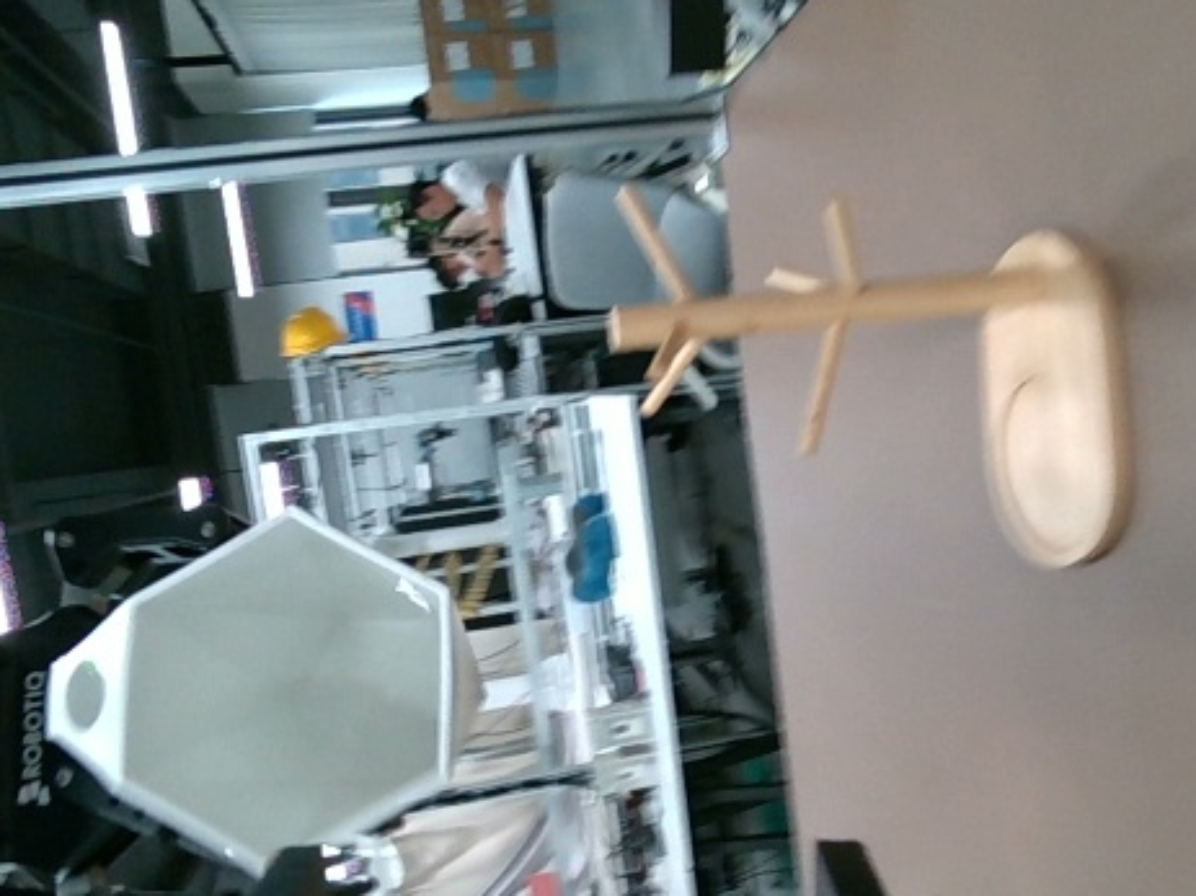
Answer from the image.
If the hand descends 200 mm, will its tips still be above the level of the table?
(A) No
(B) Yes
B
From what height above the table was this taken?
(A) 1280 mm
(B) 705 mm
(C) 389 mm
C
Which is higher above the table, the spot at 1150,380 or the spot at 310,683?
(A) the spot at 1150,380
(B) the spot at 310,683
B
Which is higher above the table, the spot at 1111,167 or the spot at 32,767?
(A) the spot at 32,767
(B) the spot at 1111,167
A
